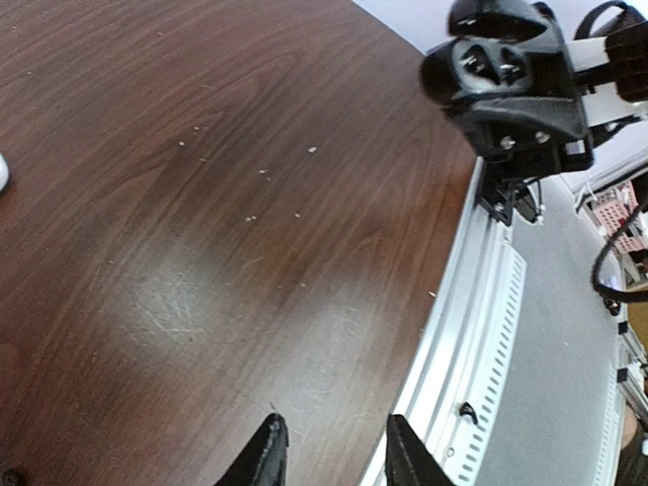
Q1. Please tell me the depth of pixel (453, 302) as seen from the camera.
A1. 0.335 m

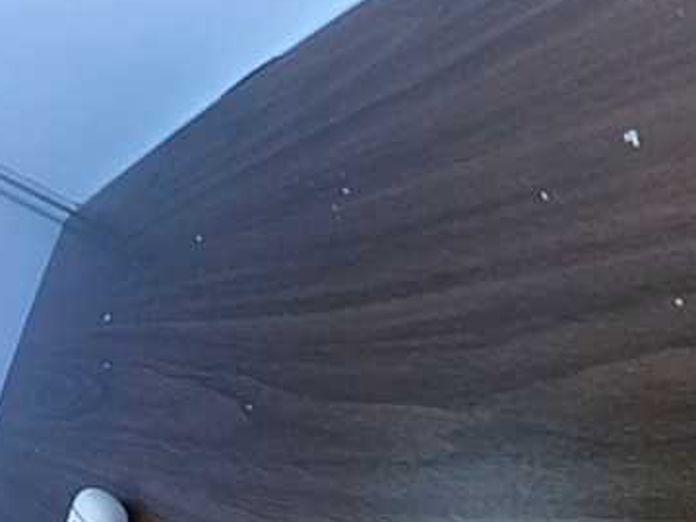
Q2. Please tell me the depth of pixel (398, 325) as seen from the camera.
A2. 0.220 m

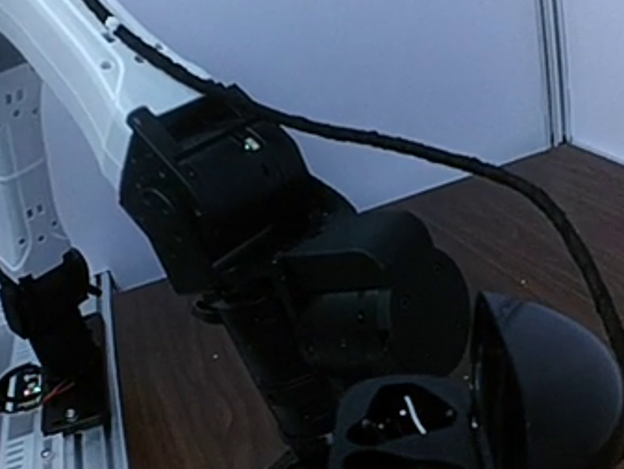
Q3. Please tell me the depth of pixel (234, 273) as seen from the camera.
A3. 0.284 m

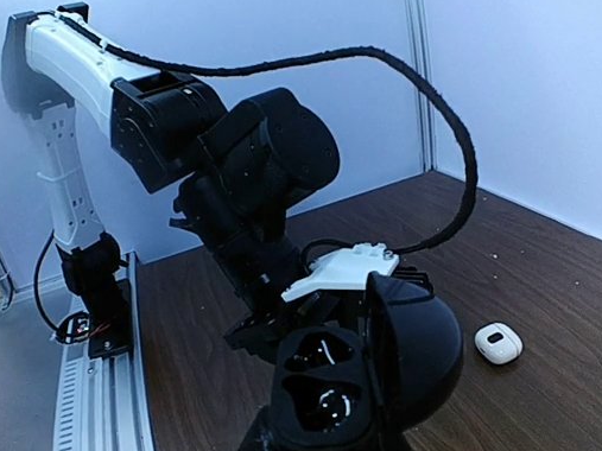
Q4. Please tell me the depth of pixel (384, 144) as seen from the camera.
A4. 0.914 m

